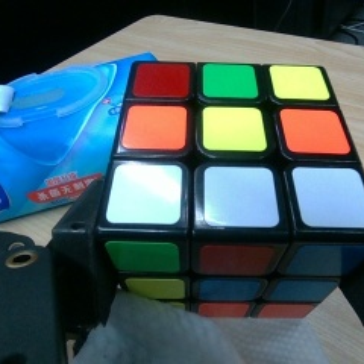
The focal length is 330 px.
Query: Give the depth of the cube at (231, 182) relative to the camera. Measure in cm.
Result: 7.2 cm or so.
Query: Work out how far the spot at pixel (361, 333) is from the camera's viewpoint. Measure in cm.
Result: The depth is 17.3 cm.
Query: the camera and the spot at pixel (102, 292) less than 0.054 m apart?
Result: nope
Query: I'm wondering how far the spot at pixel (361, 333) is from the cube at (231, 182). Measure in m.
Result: 0.155 m or so.
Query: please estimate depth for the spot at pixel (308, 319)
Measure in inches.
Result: It's 7.2 in away.
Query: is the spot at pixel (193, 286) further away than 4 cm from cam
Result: yep
